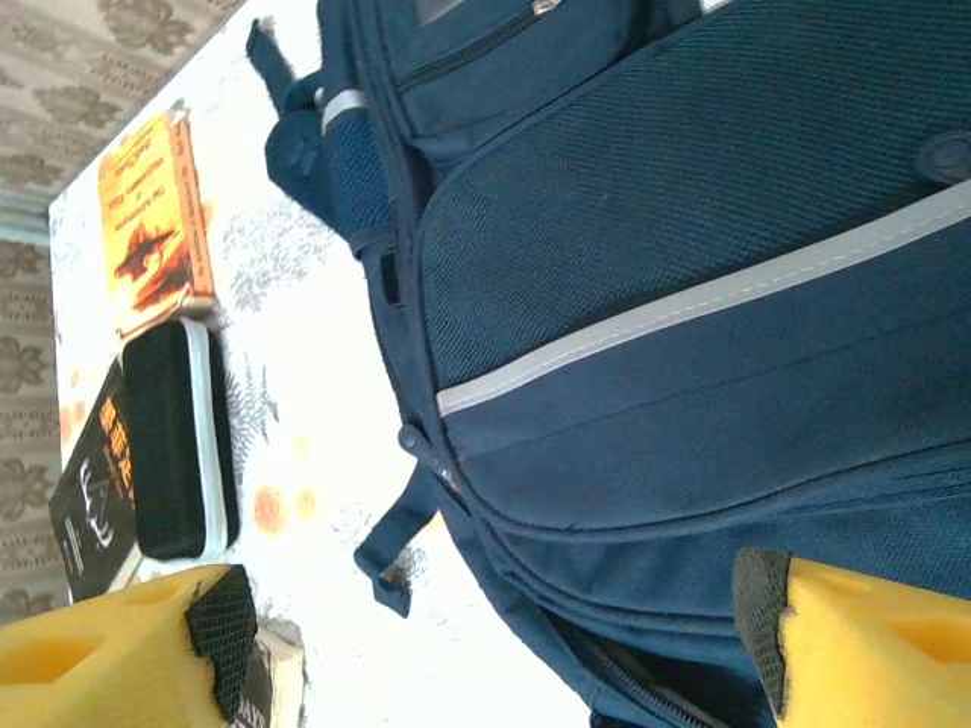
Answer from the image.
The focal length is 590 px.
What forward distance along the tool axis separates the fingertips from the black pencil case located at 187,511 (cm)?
24.7
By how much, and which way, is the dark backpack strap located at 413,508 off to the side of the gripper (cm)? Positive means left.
+4.2
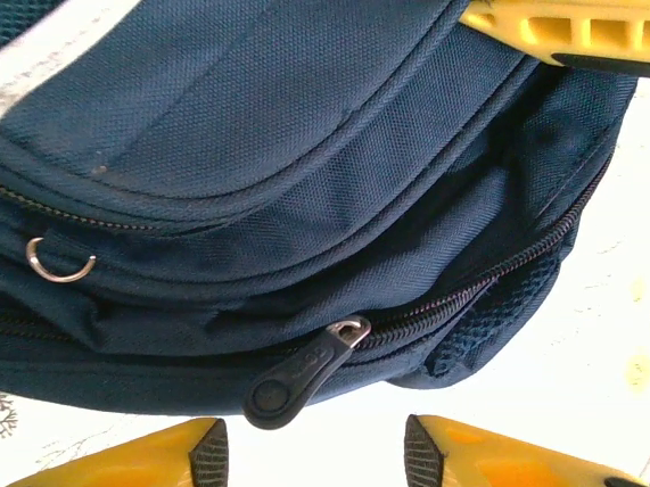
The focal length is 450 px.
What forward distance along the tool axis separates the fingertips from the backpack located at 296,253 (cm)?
3.8
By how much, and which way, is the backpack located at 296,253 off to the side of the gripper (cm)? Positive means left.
+0.5
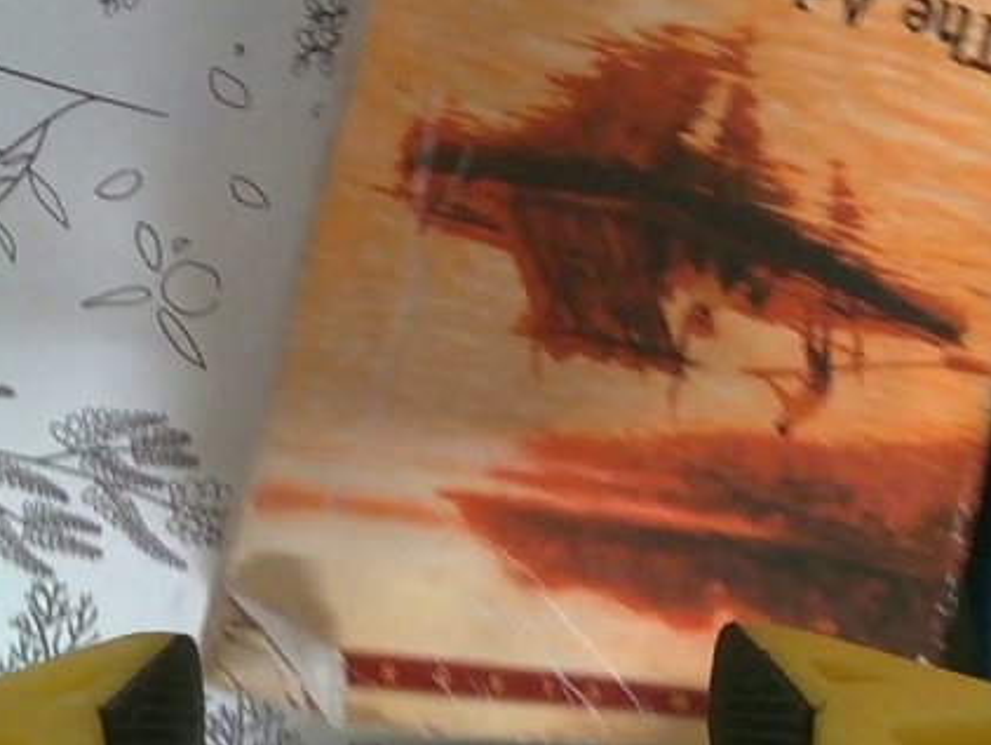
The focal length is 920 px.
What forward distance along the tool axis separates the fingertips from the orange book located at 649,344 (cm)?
3.7
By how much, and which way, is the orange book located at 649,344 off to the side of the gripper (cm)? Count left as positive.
-2.5
